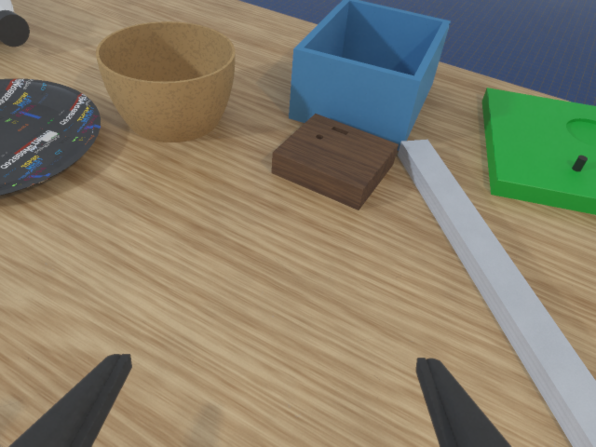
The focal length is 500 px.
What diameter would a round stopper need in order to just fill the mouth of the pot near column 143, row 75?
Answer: 102 millimeters.
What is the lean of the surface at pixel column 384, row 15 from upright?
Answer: 0 degrees.
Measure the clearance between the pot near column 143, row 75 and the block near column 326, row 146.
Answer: 62 millimeters.
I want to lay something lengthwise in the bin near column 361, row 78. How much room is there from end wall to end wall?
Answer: 120 millimeters.
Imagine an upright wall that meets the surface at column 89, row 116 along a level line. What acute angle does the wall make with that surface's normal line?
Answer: 30 degrees.
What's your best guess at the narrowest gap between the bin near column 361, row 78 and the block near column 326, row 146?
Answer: 11 millimeters.
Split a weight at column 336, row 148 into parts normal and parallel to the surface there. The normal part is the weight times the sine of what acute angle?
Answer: 90 degrees.
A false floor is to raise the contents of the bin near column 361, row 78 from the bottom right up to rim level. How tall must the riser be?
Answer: 59 millimeters.
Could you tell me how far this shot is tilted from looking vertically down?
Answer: 46 degrees.
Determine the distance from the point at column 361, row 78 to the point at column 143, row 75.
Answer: 195 millimeters.
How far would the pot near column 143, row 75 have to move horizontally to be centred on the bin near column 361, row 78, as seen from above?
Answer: 180 millimeters.
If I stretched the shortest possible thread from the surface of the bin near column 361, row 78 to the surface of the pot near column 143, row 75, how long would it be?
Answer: 47 millimeters.
